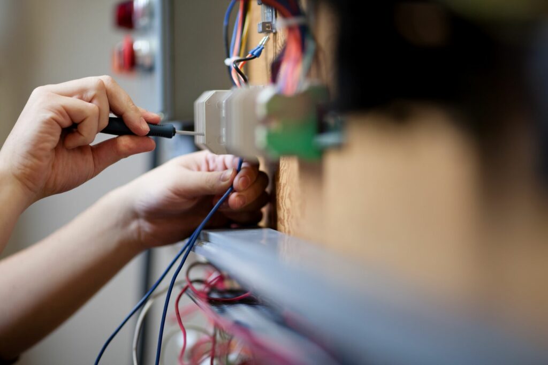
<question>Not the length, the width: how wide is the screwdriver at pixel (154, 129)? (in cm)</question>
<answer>1.3 cm</answer>
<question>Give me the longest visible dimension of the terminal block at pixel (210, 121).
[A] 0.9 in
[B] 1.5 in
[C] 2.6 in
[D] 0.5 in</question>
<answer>C</answer>
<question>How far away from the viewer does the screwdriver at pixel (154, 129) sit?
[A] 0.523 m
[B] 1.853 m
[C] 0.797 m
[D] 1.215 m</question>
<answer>C</answer>
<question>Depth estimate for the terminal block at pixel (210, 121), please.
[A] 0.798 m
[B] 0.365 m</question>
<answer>A</answer>
